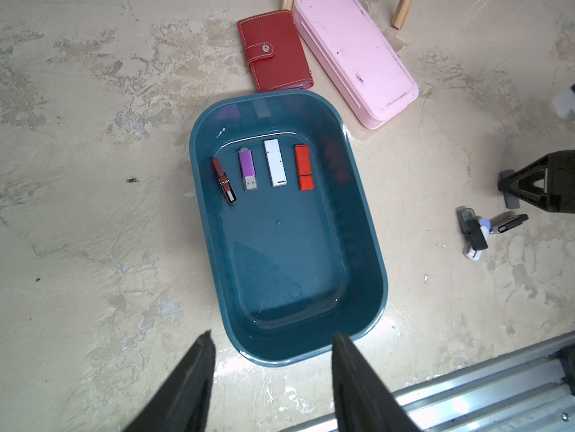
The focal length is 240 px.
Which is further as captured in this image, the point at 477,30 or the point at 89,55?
the point at 477,30

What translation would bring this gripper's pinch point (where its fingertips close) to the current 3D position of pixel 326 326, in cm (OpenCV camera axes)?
(4.5, 6.0, 16.2)

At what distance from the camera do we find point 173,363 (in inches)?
10.03

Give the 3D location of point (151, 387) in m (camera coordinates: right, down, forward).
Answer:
(-0.141, 0.166, 0.248)

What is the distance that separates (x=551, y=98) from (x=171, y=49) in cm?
60.3

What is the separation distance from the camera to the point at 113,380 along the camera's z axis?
243 mm

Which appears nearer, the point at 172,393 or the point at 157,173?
the point at 172,393

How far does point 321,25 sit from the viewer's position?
31.7 cm

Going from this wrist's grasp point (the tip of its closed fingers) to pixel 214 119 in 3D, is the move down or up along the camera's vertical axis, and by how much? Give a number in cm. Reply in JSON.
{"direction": "up", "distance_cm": 14.2}

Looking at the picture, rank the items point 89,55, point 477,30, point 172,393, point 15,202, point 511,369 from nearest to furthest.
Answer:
point 172,393 → point 15,202 → point 89,55 → point 511,369 → point 477,30

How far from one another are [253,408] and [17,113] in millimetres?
406

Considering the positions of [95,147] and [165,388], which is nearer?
[165,388]

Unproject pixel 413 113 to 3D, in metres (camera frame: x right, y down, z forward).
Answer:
(0.184, -0.141, 0.360)

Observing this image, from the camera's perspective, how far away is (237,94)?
313 mm

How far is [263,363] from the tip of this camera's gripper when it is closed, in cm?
13.4

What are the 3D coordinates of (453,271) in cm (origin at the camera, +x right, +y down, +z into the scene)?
(22.2, 6.9, 33.5)

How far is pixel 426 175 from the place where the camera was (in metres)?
0.349

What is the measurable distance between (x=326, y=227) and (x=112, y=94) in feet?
0.998

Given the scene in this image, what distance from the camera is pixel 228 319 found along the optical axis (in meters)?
0.209

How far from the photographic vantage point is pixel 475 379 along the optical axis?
318mm

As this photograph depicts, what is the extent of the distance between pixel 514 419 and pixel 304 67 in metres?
0.494

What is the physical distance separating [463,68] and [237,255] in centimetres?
44.3

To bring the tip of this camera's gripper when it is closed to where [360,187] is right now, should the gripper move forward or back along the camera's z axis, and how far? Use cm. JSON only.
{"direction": "forward", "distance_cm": 16.0}

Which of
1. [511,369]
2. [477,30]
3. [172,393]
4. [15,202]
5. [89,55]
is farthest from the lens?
[477,30]

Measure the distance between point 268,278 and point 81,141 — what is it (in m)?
0.263

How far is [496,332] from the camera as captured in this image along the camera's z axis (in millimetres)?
335

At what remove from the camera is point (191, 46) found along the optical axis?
1.021ft
